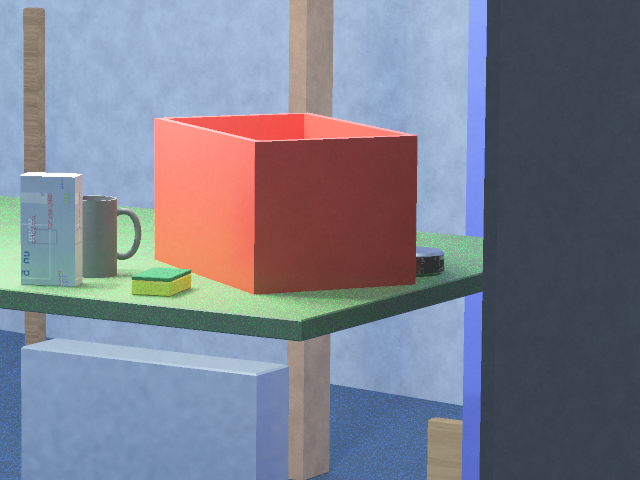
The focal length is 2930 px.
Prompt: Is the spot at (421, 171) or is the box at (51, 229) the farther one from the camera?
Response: spot at (421, 171)

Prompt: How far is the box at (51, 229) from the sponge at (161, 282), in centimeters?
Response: 20

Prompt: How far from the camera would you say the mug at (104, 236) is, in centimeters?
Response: 434

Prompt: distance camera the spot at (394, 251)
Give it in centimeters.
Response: 429

